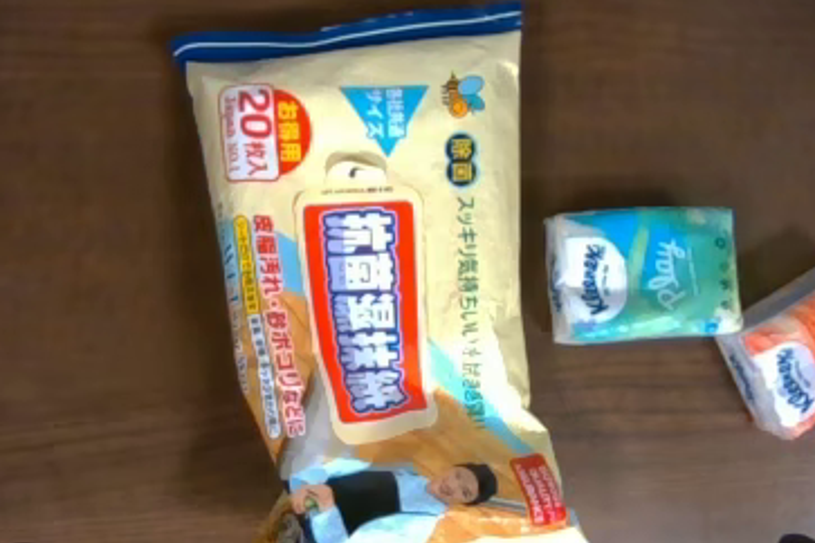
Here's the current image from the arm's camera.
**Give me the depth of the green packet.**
29.6 centimetres

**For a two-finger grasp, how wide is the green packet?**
5.2 centimetres

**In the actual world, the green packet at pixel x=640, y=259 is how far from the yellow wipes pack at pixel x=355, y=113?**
12.8 centimetres

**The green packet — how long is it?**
7.7 centimetres

